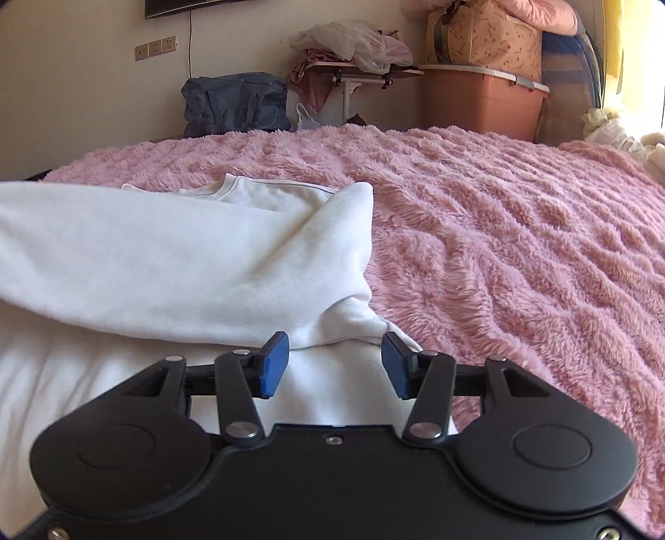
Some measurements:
The range from the camera to pixel (241, 23) is 117 cm.
The distance from the camera to pixel (191, 316) comes out to 15 cm.
Looking at pixel (129, 99) and pixel (488, 45), the camera sits closer to pixel (488, 45).
The distance from the camera to pixel (428, 71) is 125 cm.
Pixel (406, 98) lies at roughly 145 cm from the camera.
The depth of pixel (206, 53) is 124 cm.
